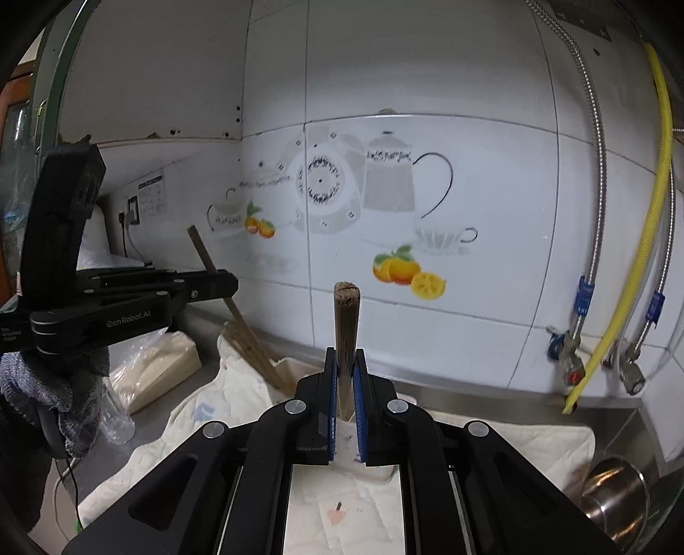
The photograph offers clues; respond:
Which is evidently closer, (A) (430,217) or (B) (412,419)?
(B) (412,419)

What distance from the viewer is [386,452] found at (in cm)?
6.7

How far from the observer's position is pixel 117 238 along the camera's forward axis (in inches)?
26.84

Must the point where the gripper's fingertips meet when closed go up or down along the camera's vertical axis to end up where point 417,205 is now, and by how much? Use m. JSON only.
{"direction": "up", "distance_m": 0.140}

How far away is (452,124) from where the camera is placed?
24.3 cm

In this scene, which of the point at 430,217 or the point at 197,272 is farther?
the point at 430,217

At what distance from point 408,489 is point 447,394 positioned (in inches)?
13.39

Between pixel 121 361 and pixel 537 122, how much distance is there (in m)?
0.826

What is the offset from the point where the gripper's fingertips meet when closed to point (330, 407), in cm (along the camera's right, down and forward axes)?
(-0.5, 0.2, -4.9)

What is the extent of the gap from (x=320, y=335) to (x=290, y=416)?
36.8 cm

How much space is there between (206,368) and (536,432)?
692mm

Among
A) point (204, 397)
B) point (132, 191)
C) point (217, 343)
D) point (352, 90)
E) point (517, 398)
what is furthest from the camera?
point (132, 191)

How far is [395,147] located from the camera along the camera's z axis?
282mm

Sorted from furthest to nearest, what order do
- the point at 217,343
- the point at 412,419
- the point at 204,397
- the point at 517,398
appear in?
1. the point at 217,343
2. the point at 204,397
3. the point at 517,398
4. the point at 412,419

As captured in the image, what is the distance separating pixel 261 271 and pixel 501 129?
0.423 metres

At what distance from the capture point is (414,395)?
36.9 cm

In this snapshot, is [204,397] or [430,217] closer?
[430,217]

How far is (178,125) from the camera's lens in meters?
0.250

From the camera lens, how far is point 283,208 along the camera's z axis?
0.380 meters

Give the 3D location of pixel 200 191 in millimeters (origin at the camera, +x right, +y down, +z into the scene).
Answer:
(-279, -196, 442)

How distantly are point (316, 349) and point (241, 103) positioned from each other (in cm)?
44.7

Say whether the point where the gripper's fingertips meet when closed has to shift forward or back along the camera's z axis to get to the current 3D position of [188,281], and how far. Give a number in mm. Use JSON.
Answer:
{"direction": "forward", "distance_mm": 23}

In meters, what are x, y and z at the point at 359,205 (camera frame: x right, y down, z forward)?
(0.024, -0.111, 0.330)

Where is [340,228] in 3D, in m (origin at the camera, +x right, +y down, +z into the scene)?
(-0.002, -0.085, 0.354)

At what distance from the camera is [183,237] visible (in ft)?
1.690

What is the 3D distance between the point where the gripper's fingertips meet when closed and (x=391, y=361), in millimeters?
291

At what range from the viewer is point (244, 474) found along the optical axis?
0.166 ft
